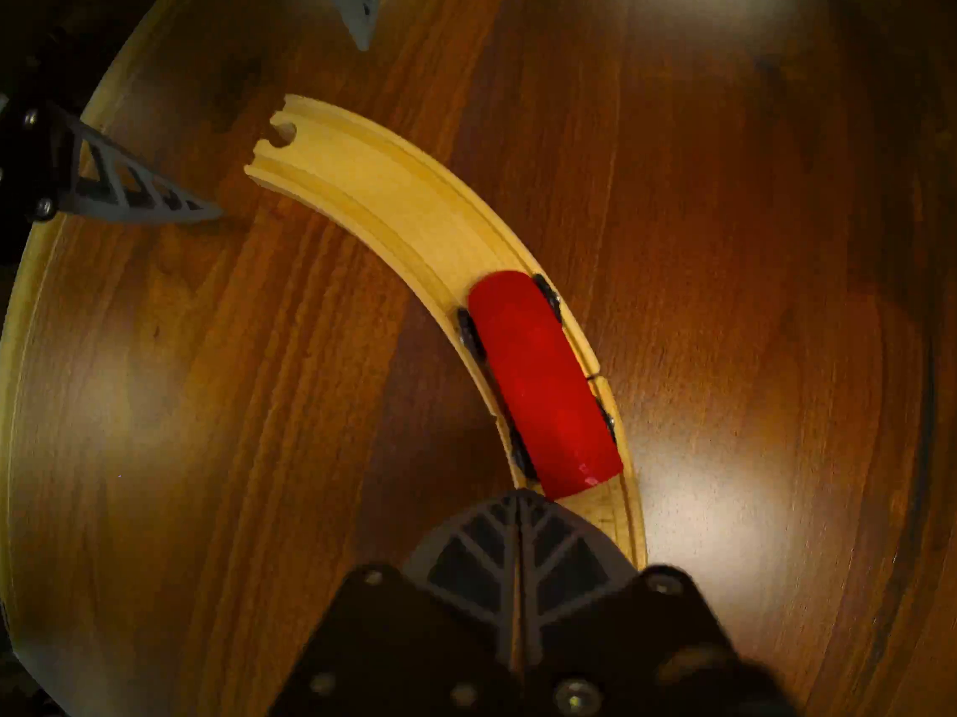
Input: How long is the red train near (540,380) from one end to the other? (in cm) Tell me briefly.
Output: About 7.1 cm, I think.
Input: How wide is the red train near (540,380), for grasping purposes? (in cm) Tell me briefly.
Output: I'd say 2.5 cm.
